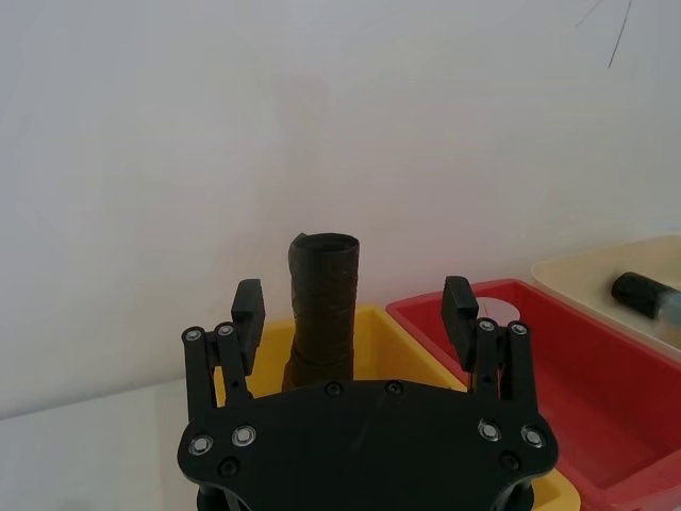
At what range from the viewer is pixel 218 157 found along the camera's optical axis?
0.35 metres

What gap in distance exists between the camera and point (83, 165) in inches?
12.38

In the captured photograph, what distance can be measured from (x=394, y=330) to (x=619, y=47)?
16.70 inches

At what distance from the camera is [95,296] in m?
0.36

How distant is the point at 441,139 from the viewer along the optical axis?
43.8 cm

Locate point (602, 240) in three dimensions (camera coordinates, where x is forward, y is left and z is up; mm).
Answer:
(630, -399, 26)

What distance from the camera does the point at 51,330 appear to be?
36.1 centimetres

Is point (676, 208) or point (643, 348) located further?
point (676, 208)

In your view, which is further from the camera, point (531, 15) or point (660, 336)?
point (660, 336)

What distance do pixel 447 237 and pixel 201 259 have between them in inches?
10.79

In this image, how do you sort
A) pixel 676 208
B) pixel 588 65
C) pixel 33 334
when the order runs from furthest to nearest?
1. pixel 676 208
2. pixel 588 65
3. pixel 33 334

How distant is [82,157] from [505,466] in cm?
33.9

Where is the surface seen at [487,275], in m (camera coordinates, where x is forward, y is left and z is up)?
(0.540, -0.191, -0.024)

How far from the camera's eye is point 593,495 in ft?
0.77

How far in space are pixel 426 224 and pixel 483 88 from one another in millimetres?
151

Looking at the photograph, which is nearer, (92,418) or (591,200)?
(92,418)

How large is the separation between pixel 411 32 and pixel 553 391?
383 mm

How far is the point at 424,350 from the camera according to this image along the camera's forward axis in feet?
1.21

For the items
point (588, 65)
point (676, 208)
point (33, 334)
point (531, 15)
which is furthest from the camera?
point (676, 208)

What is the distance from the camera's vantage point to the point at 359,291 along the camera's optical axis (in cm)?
46.2

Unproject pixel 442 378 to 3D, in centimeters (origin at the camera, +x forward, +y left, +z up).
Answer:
(33.3, -8.2, -9.7)

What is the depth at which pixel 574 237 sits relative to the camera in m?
0.60

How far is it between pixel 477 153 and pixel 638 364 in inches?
10.22
